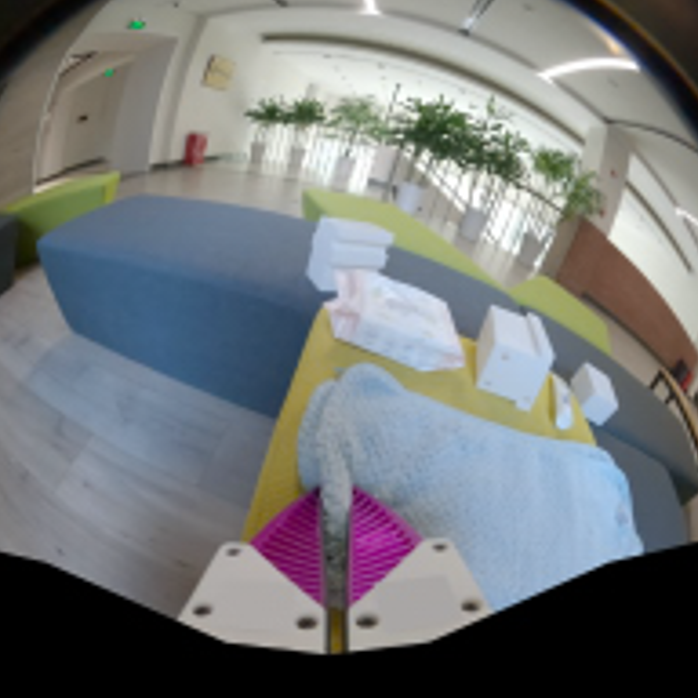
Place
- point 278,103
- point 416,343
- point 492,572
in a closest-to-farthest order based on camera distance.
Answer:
point 492,572
point 416,343
point 278,103

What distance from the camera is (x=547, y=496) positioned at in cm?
20.4

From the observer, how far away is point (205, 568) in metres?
0.42

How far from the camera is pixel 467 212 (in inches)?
143.32

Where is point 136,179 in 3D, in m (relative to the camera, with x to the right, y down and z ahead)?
(-2.630, -2.215, 2.902)

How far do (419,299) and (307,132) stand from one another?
628.3 centimetres

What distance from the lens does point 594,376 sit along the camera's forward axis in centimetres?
47.1

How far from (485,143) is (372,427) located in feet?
13.61

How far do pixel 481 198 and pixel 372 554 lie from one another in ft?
16.02

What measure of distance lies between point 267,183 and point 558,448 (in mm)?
4142

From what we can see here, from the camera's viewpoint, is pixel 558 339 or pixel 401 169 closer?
pixel 558 339

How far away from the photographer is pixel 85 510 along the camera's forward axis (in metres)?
0.40

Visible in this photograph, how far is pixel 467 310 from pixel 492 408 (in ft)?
1.21

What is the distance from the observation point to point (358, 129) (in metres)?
4.87

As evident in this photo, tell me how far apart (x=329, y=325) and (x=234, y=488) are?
436 millimetres

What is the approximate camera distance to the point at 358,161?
519.7 cm

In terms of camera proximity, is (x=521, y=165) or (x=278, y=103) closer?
(x=521, y=165)

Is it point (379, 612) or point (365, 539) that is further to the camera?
point (365, 539)

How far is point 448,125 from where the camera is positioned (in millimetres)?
2934

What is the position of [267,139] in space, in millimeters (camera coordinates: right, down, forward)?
(-1546, -4235, 5207)

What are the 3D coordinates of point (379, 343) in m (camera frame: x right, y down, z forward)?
(0.031, -0.006, 0.318)

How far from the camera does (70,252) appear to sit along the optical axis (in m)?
0.49

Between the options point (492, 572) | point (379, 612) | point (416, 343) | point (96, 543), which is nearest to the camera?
point (379, 612)
